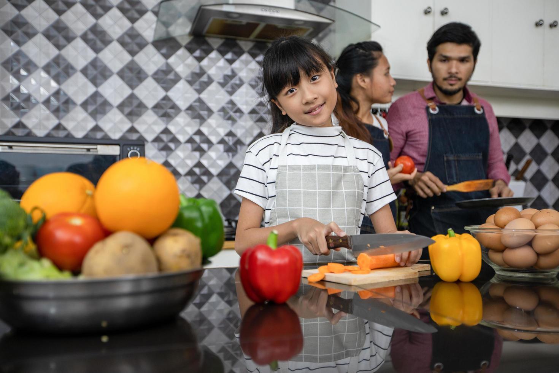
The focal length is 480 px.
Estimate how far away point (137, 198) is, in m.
0.465
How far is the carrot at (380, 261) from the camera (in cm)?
88.2
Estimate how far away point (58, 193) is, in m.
0.503
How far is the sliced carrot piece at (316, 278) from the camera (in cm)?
82.4
